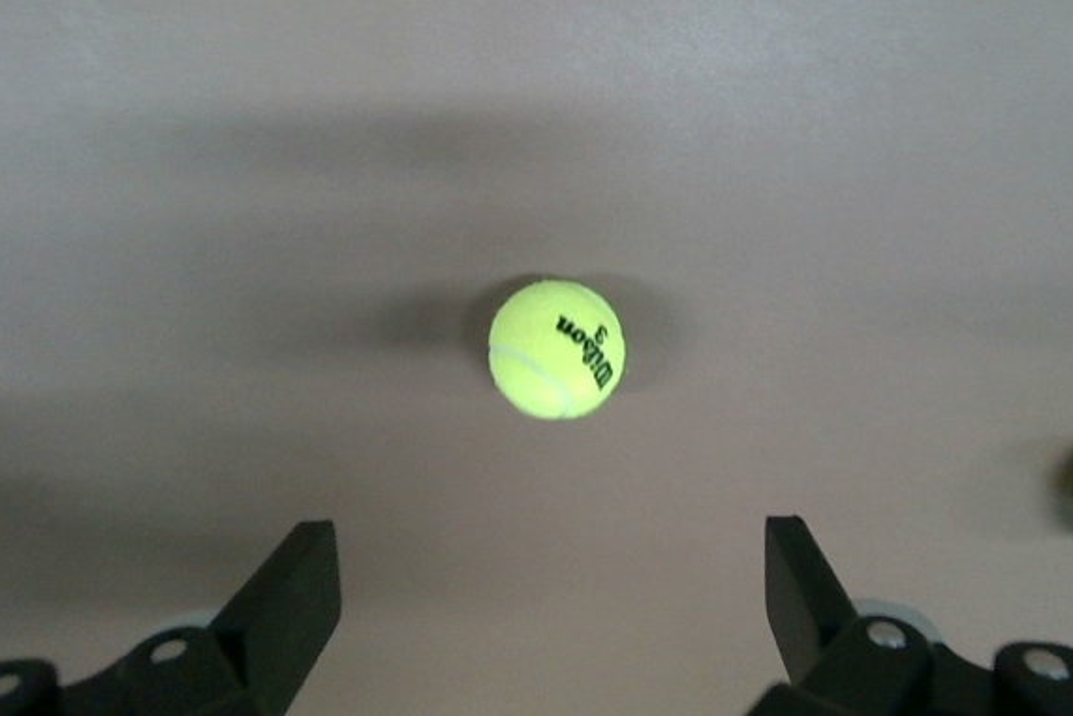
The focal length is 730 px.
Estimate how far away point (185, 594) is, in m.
0.434
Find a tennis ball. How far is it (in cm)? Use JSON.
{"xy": [555, 344], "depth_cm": 33.6}
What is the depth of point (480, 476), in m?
0.418
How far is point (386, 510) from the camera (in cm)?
42.3
